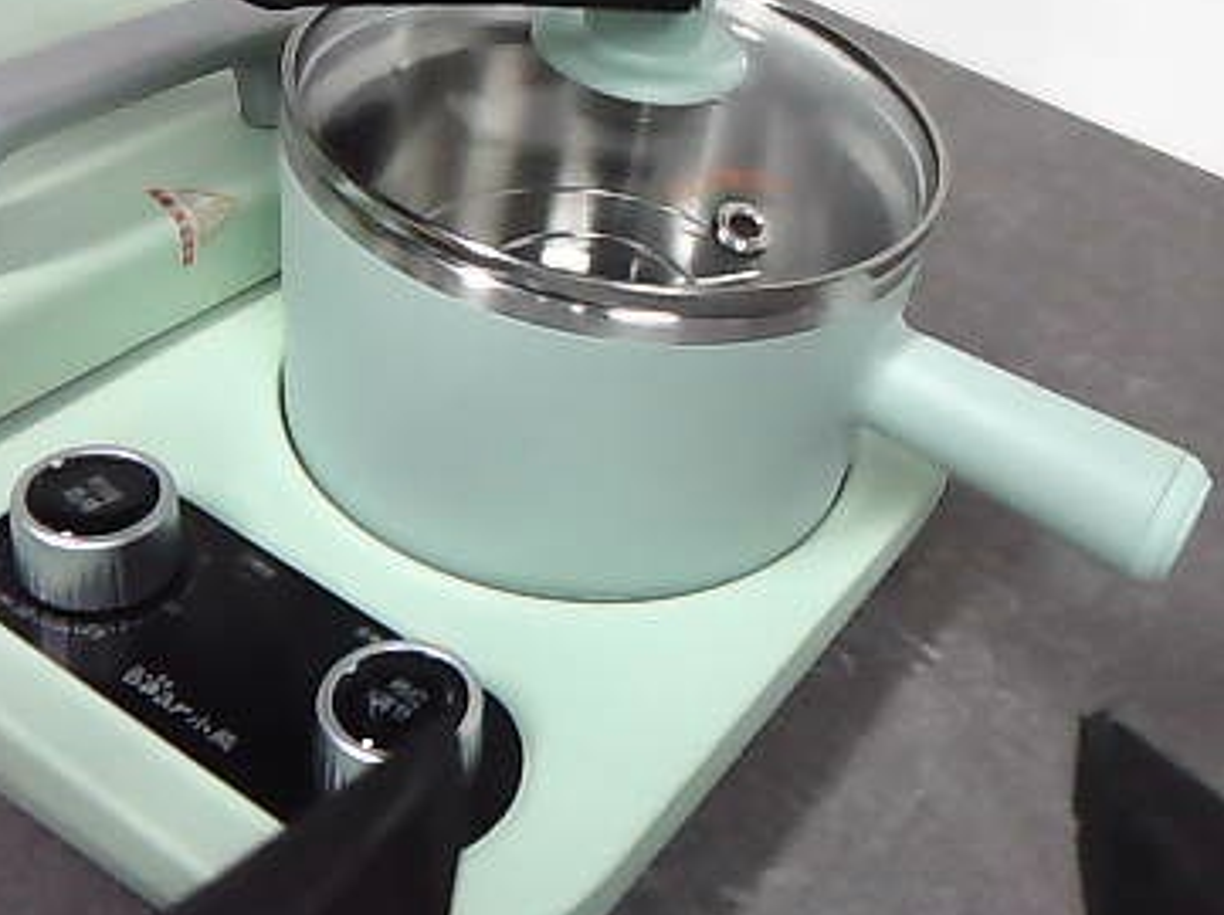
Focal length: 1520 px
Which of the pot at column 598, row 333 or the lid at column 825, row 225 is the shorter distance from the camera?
I'd say the pot.
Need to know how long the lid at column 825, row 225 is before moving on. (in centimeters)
Best guess, 15.6 cm.
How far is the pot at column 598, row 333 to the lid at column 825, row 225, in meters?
Somewhere around 0.094 m.
